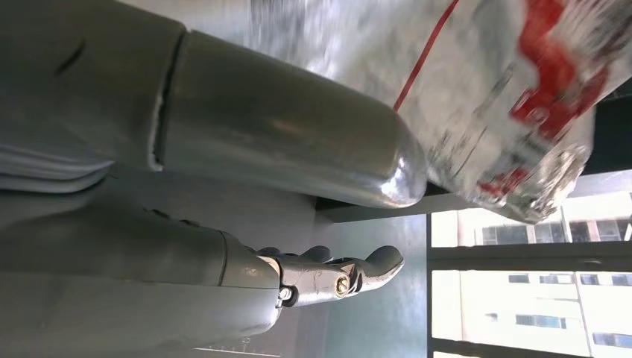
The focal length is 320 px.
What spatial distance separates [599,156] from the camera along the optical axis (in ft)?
0.58
